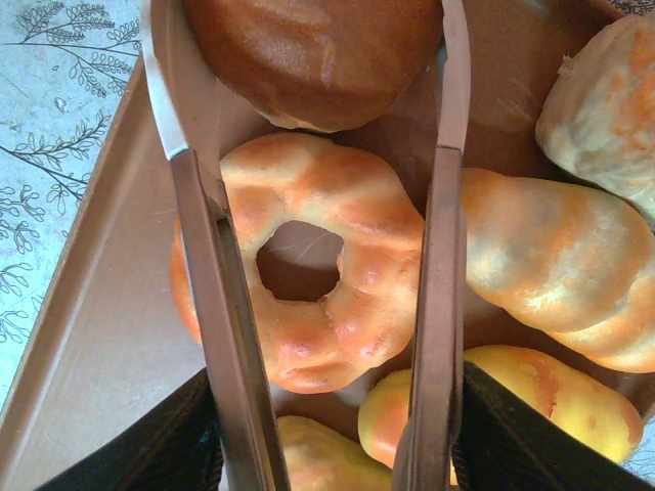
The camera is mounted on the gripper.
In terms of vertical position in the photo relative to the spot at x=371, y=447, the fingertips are further up.
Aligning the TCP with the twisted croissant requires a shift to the right.
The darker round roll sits 0.092 metres from the gripper's fingertips.
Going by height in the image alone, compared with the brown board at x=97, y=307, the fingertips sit lower.
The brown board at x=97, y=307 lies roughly 0.132 metres from the fingertips.
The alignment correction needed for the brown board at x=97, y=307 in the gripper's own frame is 0.105 metres to the left and 0.031 metres down.
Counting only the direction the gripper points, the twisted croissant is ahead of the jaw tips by 0.055 metres.
